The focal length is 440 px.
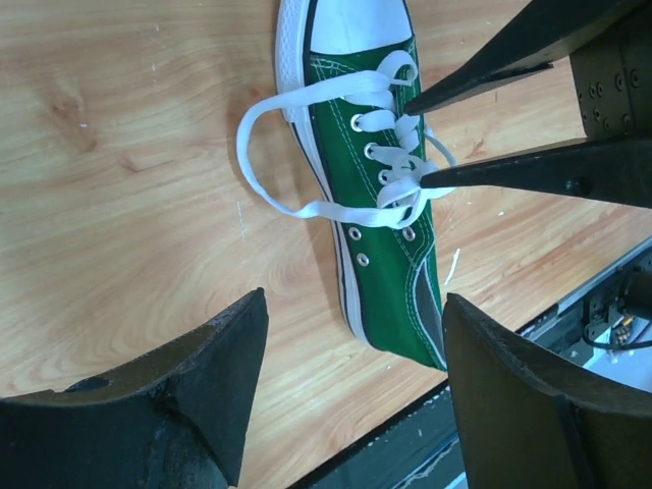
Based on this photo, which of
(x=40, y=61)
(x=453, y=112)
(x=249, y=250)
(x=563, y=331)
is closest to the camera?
(x=40, y=61)

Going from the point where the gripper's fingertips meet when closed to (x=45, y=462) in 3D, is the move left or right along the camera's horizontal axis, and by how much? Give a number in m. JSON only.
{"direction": "left", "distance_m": 0.040}

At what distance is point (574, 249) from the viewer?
1.561 ft

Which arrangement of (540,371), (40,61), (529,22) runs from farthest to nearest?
1. (40,61)
2. (529,22)
3. (540,371)

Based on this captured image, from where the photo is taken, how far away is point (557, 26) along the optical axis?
5.42 inches

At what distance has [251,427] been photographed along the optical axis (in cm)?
30.6

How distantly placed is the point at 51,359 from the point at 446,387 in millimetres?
322

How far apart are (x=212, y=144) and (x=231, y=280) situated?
8.2cm

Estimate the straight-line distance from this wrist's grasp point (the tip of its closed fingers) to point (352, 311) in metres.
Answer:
0.159

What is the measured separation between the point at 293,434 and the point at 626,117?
0.289 meters

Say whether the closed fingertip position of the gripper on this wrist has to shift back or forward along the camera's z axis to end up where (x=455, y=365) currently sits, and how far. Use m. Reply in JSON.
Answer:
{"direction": "back", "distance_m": 0.025}

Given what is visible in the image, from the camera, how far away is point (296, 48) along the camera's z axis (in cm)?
22.4

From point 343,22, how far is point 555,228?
336 millimetres

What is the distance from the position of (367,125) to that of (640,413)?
0.678 feet

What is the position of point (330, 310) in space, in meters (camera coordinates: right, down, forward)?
(0.004, 0.047, 0.318)

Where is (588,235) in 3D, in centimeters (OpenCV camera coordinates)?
(30.2, -1.0, 48.5)

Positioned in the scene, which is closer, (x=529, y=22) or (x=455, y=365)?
(x=455, y=365)

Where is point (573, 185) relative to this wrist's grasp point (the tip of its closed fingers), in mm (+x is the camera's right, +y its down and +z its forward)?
(80, -40, 4)

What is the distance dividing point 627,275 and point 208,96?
558 mm

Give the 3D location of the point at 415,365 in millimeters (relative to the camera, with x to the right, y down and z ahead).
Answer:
(78, 106, 380)

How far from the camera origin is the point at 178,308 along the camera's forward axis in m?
0.260

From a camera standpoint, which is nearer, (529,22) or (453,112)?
(529,22)

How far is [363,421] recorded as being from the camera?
36.3cm

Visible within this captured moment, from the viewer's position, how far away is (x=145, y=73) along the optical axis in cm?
22.4

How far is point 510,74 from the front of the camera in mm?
164

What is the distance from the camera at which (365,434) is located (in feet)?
1.216

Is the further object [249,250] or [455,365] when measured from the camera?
[249,250]
